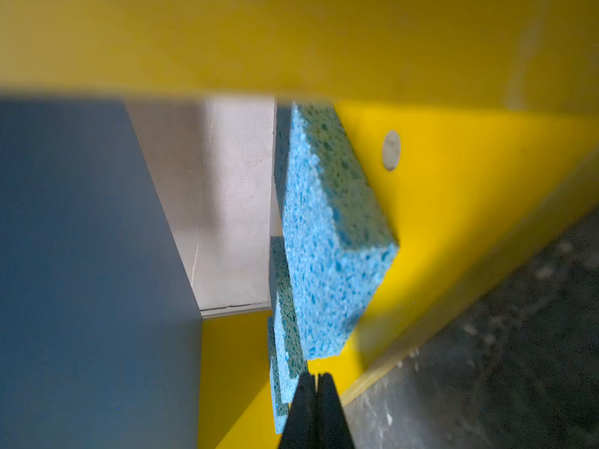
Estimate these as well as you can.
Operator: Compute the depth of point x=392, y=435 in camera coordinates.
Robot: 10.4 cm
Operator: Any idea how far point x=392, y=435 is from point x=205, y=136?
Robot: 44.2 cm
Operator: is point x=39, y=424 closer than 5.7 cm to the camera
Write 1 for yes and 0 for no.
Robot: 0
